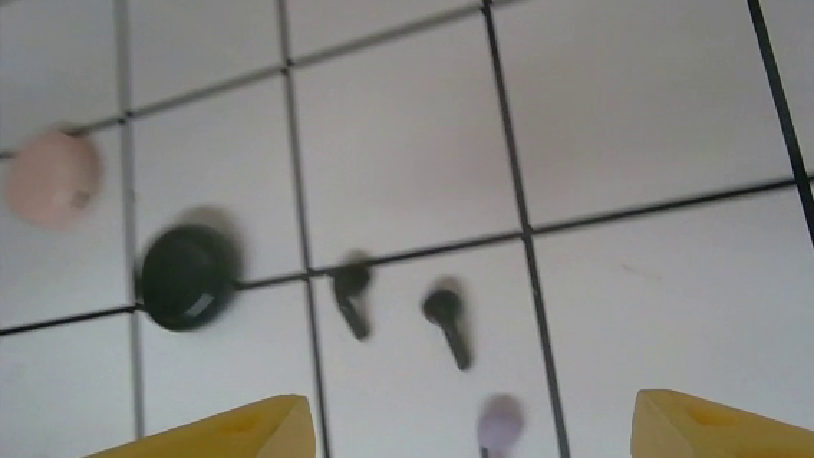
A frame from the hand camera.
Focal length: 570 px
1. Distance-wise, which is closer to the fingertips: the pink case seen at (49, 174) or the loose lilac earbud?
The loose lilac earbud.
